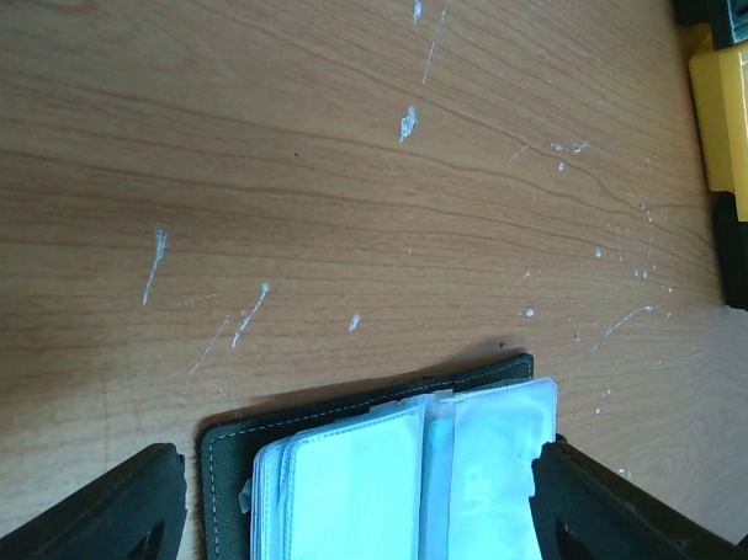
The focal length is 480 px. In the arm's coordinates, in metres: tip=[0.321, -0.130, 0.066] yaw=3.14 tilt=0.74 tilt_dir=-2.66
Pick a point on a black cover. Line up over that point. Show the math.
Black cover: at (232, 443)
Where the gripper would land: (235, 402)
Offset right in the image ≈ -0.003 m
Offset up in the image ≈ -0.011 m
Image right, in the arm's axes = (cos(yaw), sin(yaw)) = (cos(3.14), sin(3.14)) = (-1.000, 0.002)
Image up, in the arm's axes = (-sin(yaw), cos(yaw)) = (-0.002, -1.000)
Move = offset right × image right + offset up × image up = -0.003 × (-1.000, 0.002) + (-0.011) × (-0.002, -1.000) = (0.003, 0.011) m
Goal = tip + move = (0.321, -0.130) + (0.003, 0.011) = (0.324, -0.119) m
Length of the move = √(0.003² + 0.011²) = 0.011 m
Lined up to begin with (within 0.02 m)? 0.011 < 0.02, so yes
